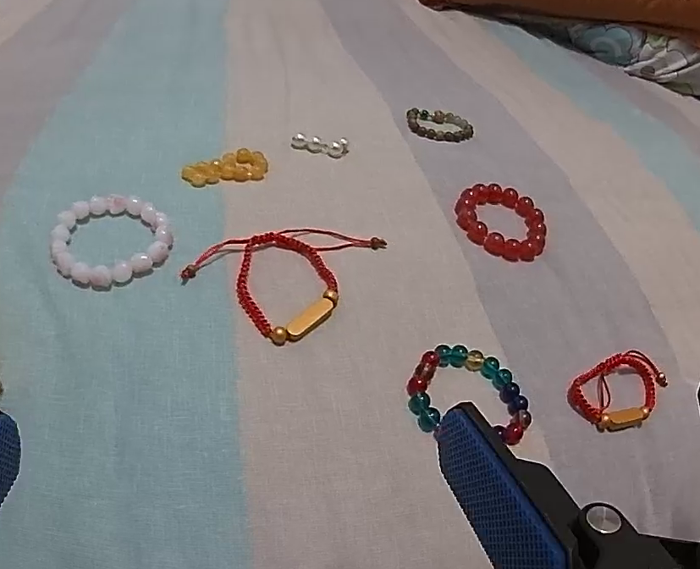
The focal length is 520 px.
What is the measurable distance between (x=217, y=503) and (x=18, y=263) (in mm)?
180

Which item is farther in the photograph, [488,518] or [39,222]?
[39,222]

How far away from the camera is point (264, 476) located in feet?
0.68

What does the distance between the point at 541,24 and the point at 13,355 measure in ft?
3.32

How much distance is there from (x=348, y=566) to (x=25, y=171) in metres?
0.33

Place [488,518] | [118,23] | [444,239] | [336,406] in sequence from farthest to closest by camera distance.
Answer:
[118,23]
[444,239]
[336,406]
[488,518]

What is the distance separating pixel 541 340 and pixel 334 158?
198 millimetres

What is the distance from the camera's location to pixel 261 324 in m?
0.26

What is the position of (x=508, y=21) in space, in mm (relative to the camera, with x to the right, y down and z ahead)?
(326, -484, 872)

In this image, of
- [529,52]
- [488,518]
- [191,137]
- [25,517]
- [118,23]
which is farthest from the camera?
[529,52]

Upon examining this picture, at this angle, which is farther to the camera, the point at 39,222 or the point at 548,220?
the point at 548,220

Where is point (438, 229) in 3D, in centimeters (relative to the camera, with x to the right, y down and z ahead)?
(5.9, -3.5, 34.2)

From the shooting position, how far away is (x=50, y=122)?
14.32 inches

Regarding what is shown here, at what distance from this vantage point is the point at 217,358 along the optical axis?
0.794 feet

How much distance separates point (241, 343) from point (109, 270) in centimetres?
8.5

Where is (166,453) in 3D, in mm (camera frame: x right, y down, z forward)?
(-76, 73, 204)

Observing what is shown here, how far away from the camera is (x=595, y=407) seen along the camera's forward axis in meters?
0.26

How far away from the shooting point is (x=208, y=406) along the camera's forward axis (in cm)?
22.4

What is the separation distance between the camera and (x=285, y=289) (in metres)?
0.28

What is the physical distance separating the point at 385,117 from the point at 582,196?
0.617 ft

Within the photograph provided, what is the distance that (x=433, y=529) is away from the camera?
0.669ft

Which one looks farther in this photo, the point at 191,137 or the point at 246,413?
the point at 191,137

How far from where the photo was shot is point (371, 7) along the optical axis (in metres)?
0.77
